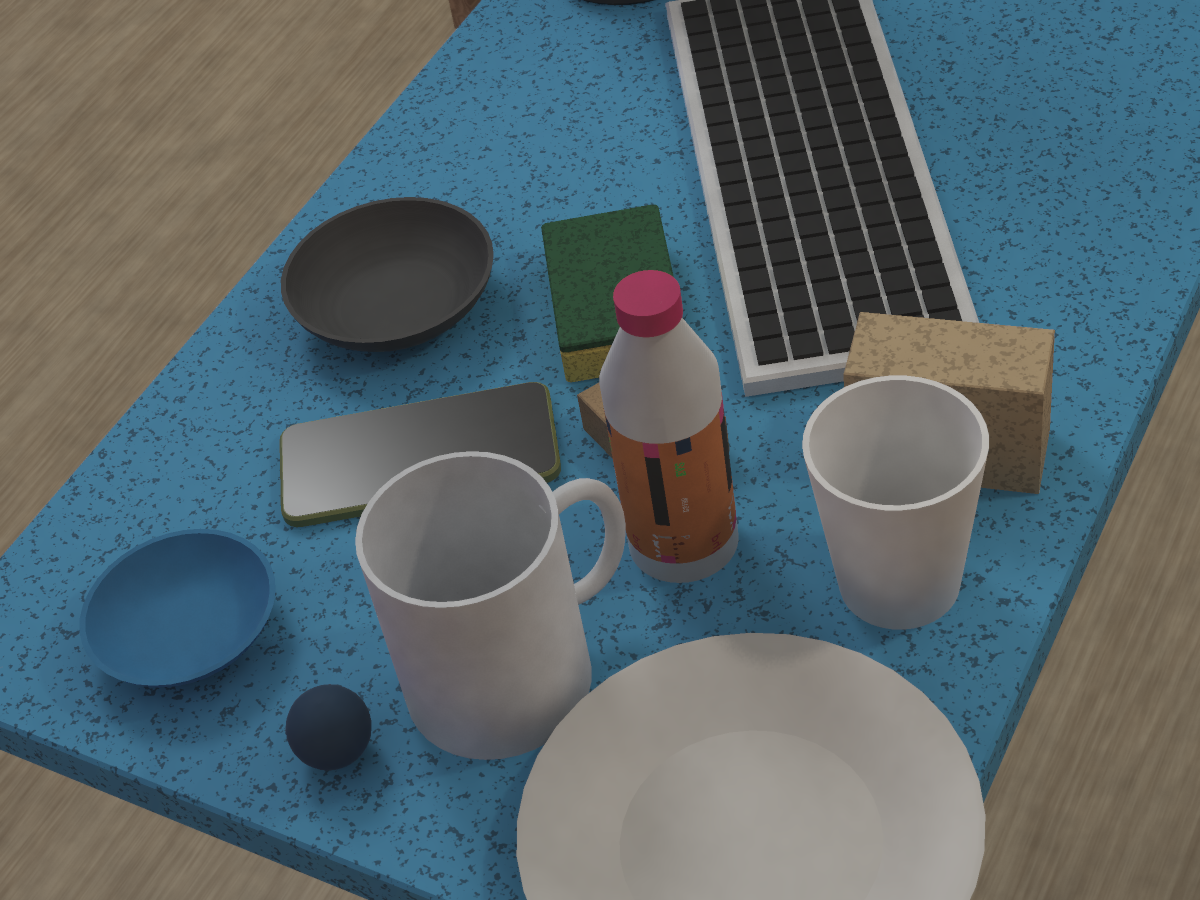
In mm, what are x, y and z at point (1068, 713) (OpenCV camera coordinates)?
(434, 244, 1875)

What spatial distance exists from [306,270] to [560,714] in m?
0.356

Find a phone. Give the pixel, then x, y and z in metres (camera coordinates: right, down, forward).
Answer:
(402, 437), at (-0.106, -0.007, 1.085)

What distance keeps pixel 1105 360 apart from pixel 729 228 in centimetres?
22.5

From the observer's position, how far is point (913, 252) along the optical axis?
112.1 centimetres

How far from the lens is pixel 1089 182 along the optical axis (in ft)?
3.830

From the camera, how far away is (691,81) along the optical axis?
49.51 inches

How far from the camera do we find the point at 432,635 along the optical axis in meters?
0.879

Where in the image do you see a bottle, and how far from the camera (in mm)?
[667, 435], 926 mm

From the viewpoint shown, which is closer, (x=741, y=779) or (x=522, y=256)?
(x=741, y=779)

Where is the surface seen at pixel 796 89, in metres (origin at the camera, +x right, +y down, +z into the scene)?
(0.120, -0.220, 1.234)

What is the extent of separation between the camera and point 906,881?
863mm

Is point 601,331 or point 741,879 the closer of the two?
point 741,879

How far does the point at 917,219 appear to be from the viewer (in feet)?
3.745

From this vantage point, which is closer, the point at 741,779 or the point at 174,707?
the point at 741,779

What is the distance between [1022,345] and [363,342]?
35.7cm

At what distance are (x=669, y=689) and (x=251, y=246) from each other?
5.440 ft

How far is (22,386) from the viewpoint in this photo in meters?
2.369

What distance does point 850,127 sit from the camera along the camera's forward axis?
120.2 cm
